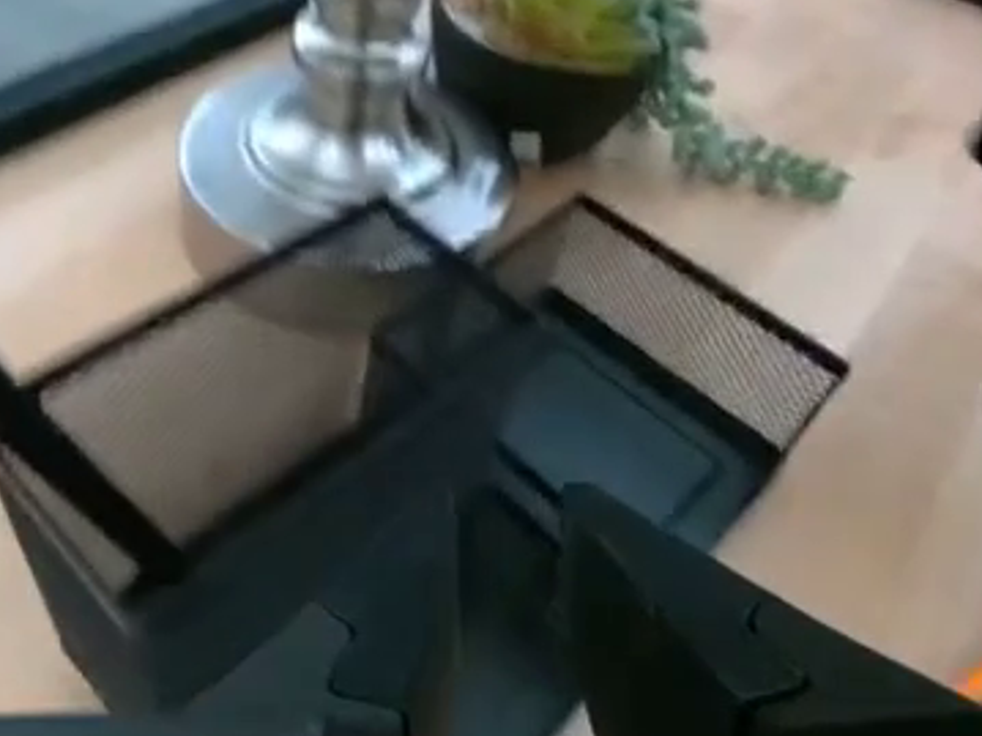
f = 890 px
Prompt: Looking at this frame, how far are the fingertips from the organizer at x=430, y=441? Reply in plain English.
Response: The separation between the fingertips and the organizer at x=430, y=441 measures 8.3 centimeters.

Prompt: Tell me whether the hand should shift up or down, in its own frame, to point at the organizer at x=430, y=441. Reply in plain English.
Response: In the tool frame, the vertical direction toward the organizer at x=430, y=441 is down.

